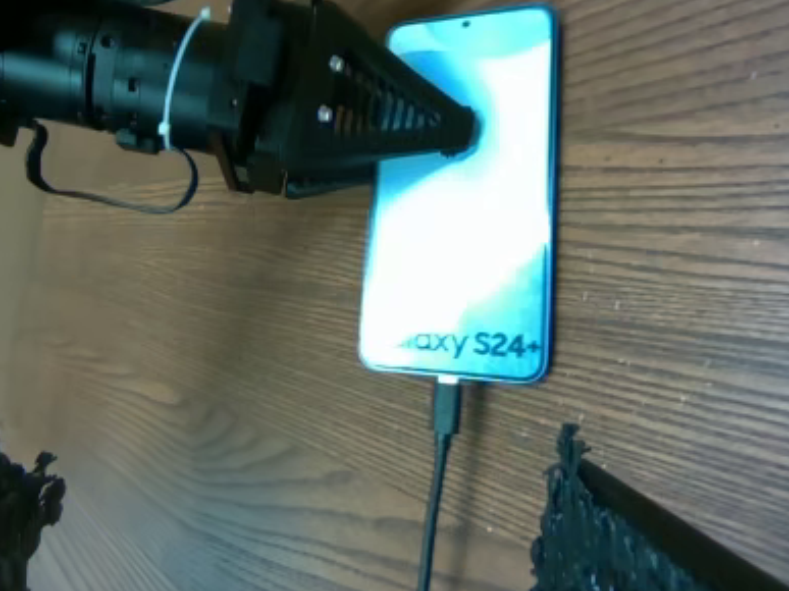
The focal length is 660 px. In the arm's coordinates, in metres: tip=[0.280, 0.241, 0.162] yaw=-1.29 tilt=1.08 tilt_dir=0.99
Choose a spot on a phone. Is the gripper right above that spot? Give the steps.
Phone: at (463, 208)
Spot straight below the gripper: (741, 474)
Error right in the image ≈ -0.085 m
Error up in the image ≈ 0.108 m
Image right, in the arm's axes = (cos(yaw), sin(yaw)) = (cos(-1.29), sin(-1.29)) = (0.277, -0.961)
Image up, in the arm's axes = (-sin(yaw), cos(yaw)) = (0.961, 0.277)
Move = error right × image right + error up × image up = -0.085 × (0.277, -0.961) + 0.108 × (0.961, 0.277) = (0.080, 0.112) m
Goal = tip + move = (0.280, 0.241) + (0.080, 0.112) = (0.360, 0.353) m
Length of the move = √(0.080² + 0.112²) = 0.138 m
Lined up (within 0.02 m)? 0.138 ≥ 0.02, so no
